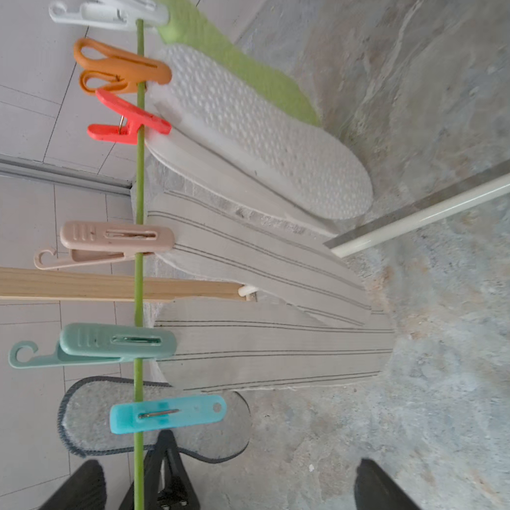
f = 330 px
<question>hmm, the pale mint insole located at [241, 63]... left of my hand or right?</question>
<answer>To bring the tool in line with the pale mint insole located at [241, 63], nudge it right.</answer>
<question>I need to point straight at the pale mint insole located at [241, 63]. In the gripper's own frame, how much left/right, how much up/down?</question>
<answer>The in-plane displacement from the gripper axis to the pale mint insole located at [241, 63] amounts to 0.011 m right and 0.116 m up.</answer>
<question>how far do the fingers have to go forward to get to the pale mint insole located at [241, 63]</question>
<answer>Along where the gripper points, the separation between its tips and the pale mint insole located at [241, 63] is 0.231 m.</answer>
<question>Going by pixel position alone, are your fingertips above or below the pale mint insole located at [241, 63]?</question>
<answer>The fingertips appear below the pale mint insole located at [241, 63] in the image.</answer>
